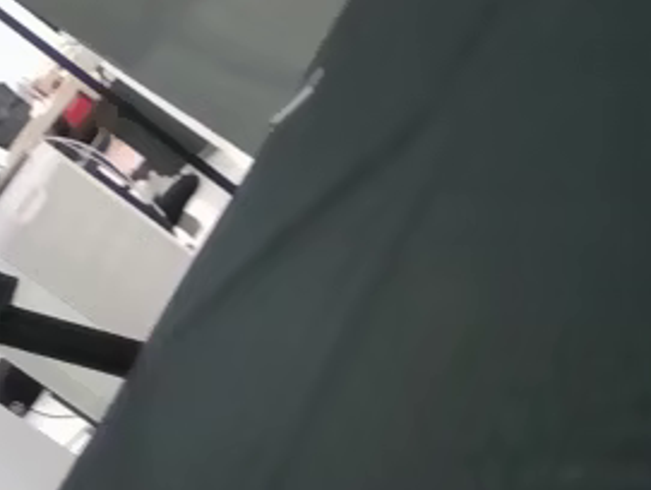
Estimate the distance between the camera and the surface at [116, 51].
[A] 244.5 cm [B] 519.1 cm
[A] 244.5 cm
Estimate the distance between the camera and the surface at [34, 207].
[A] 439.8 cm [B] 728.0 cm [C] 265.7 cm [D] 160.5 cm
[C] 265.7 cm
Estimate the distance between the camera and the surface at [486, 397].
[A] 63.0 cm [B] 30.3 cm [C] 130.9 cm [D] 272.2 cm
[B] 30.3 cm
